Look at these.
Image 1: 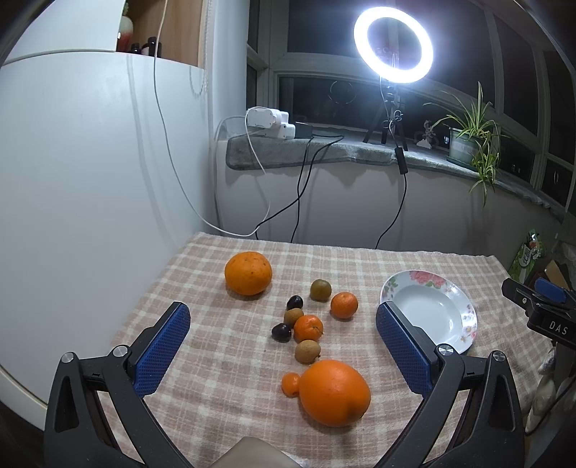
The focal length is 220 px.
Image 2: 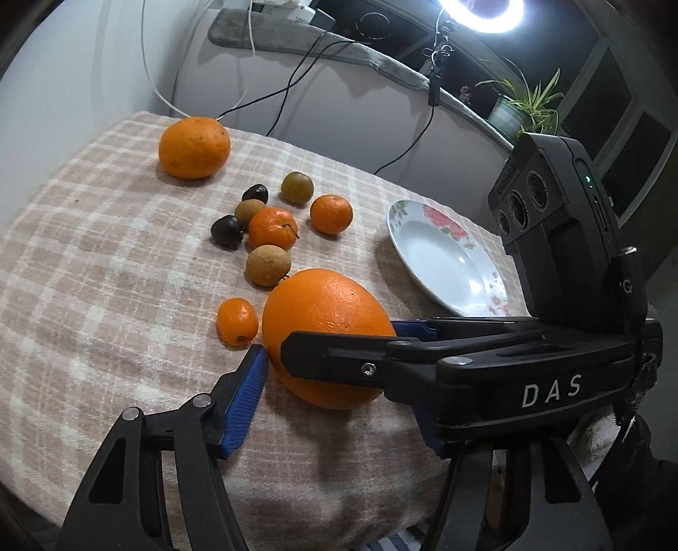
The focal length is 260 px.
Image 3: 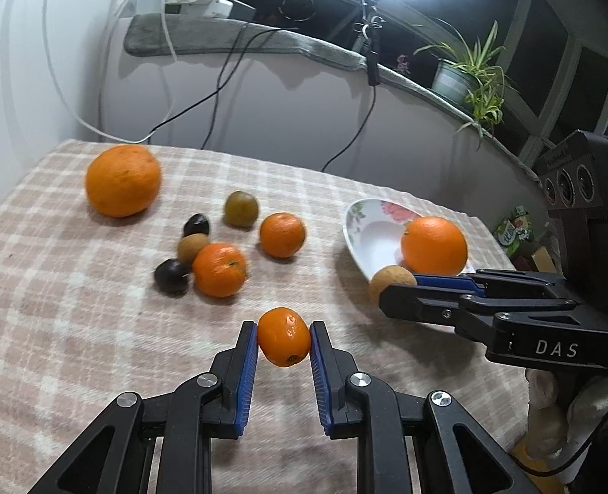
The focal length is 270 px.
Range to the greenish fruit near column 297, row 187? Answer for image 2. 23.8 centimeters
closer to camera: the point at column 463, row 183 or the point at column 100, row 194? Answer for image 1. The point at column 100, row 194
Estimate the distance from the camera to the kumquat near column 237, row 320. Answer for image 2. 13.4 centimeters
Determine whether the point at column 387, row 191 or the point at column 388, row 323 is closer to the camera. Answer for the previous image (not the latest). The point at column 388, row 323
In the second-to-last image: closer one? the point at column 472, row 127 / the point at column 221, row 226 The point at column 221, row 226
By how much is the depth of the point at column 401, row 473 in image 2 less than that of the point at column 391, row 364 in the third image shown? 5.3 centimeters
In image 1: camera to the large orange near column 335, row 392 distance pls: 15.6 centimeters
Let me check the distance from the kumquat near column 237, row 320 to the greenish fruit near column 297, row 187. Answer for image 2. 15.3 centimeters
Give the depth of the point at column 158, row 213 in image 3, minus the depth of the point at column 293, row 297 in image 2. 10.3 centimeters
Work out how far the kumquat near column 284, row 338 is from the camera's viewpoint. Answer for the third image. 10.7 centimeters
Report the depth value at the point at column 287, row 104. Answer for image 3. 44.9 centimeters
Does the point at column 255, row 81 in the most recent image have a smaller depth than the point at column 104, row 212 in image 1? No
